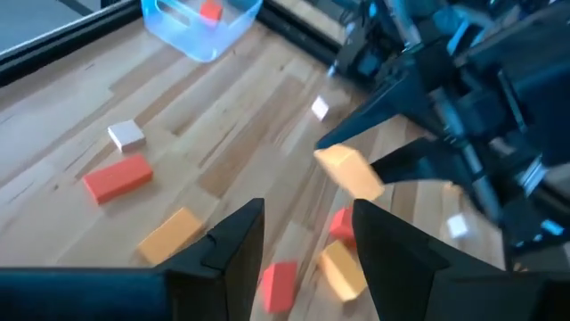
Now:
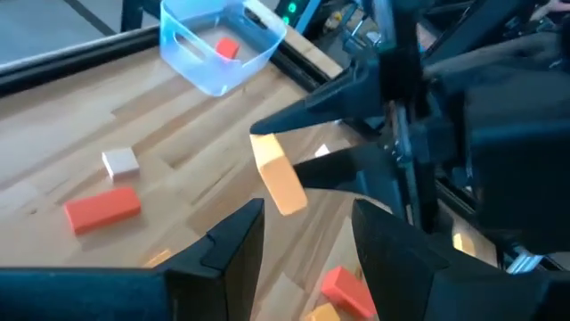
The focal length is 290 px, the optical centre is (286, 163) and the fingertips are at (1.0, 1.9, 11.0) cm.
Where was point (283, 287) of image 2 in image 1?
[293, 233]
